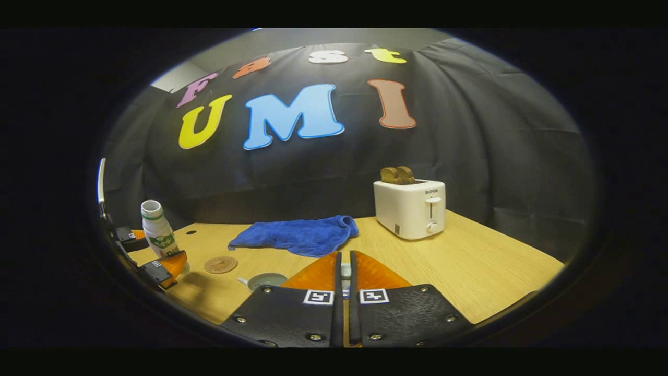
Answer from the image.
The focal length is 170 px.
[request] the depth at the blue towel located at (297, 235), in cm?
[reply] 48.5 centimetres.
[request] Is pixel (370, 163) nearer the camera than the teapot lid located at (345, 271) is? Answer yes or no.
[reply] No.
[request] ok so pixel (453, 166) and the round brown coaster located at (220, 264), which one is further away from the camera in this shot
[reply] Pixel (453, 166).
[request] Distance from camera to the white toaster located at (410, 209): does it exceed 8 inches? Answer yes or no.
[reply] Yes.
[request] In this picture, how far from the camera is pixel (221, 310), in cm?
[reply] 17.1 centimetres.
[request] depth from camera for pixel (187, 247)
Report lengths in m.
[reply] 0.432 metres.
